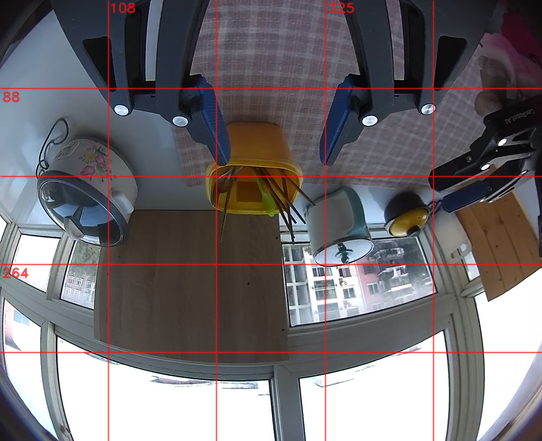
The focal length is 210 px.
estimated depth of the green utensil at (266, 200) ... 366 millimeters.
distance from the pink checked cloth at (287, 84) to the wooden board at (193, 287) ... 489 millimeters.
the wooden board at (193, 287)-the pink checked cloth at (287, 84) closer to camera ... The pink checked cloth.
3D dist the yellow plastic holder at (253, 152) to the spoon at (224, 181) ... 95 millimeters.
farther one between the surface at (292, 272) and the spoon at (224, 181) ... The surface at (292, 272).
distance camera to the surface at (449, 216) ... 608 millimeters.
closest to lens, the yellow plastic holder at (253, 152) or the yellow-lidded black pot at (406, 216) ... The yellow plastic holder.
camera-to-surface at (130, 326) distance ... 385 millimeters.
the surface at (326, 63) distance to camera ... 274 millimeters.
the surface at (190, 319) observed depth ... 431 millimeters.
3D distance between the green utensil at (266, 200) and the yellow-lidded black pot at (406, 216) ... 442 millimeters.
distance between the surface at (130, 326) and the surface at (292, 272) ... 518 millimeters.
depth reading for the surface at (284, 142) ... 335 millimeters.
